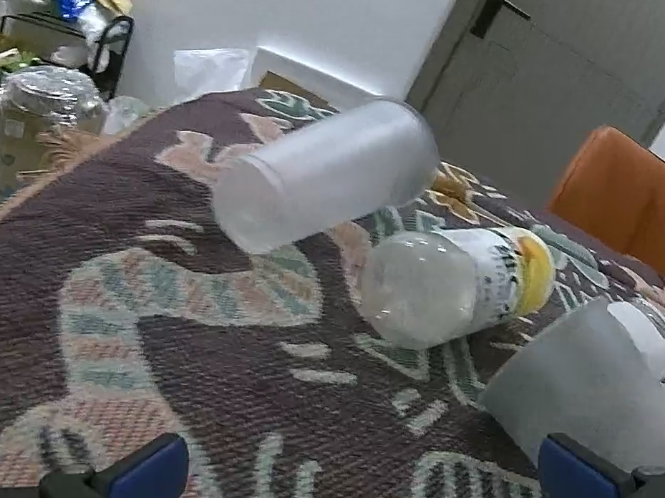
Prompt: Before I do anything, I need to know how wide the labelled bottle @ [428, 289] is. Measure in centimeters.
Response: 5.5

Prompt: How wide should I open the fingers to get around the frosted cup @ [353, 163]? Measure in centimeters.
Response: 5.9

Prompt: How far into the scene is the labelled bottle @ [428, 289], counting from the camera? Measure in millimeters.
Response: 256

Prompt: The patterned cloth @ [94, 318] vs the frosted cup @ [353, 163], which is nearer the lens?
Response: patterned cloth

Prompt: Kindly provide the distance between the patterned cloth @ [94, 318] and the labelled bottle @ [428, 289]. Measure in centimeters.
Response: 15.3

